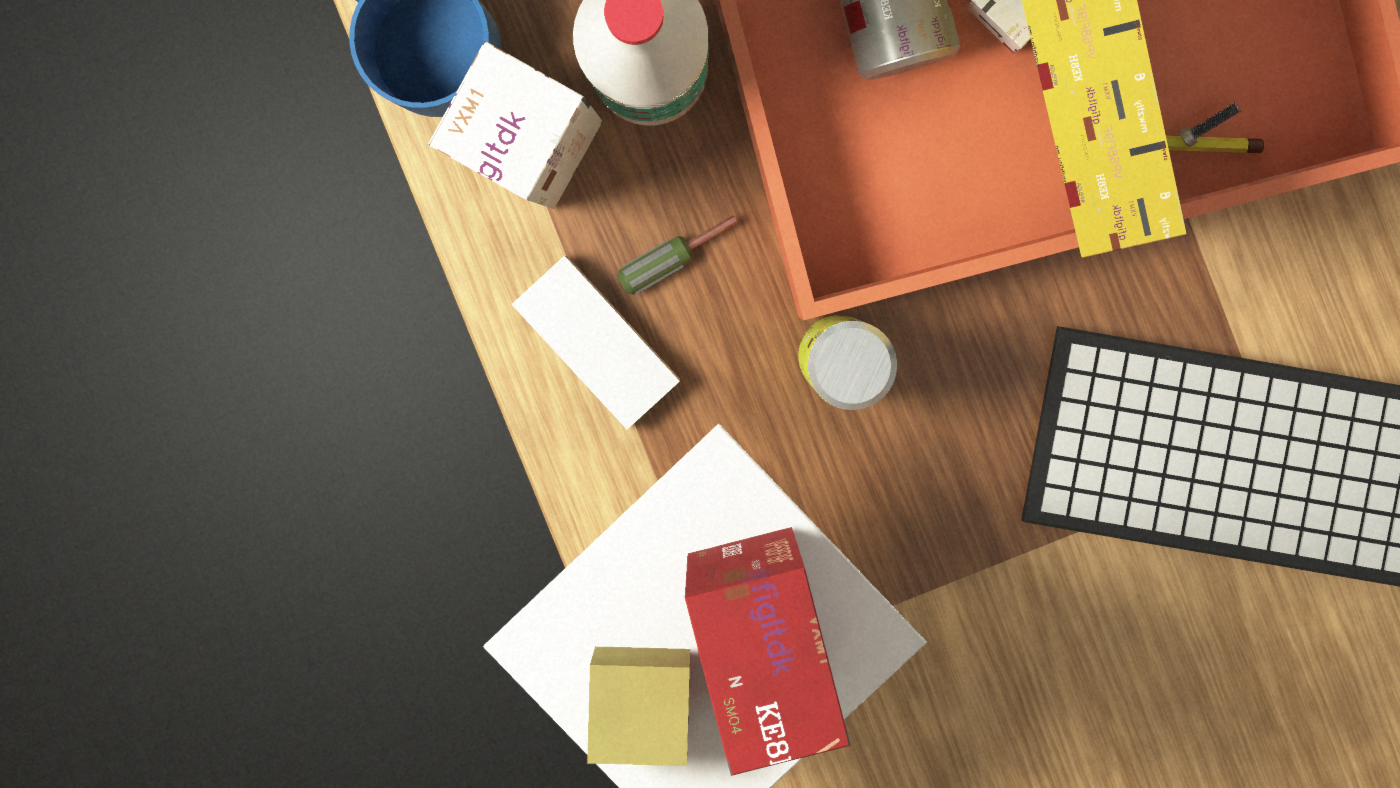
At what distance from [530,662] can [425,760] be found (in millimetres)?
1194

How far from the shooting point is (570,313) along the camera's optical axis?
132.9 centimetres

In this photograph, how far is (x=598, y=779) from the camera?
7.654 feet

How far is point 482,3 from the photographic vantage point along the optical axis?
4.401 feet

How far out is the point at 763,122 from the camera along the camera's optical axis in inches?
50.06

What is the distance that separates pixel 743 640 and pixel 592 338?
0.354m

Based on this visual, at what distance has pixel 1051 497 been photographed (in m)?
1.344

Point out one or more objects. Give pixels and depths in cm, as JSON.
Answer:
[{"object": "bolt", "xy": [1208, 124], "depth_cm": 131.9}, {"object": "box", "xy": [763, 652], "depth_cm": 102.6}]

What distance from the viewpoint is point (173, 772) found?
233.4 cm

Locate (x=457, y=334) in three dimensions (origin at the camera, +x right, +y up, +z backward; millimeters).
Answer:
(-270, 66, -2300)

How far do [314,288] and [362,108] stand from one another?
0.207 metres

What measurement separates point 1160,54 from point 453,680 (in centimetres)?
126.5

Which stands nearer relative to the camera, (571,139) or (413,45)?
(571,139)

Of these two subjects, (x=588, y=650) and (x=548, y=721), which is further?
(x=548, y=721)

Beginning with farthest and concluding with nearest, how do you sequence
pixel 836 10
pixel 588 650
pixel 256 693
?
pixel 256 693, pixel 836 10, pixel 588 650

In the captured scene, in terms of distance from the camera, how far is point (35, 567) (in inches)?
91.30

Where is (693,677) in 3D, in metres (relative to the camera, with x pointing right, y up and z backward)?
(-0.004, -0.163, -1.187)

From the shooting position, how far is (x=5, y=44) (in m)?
2.281
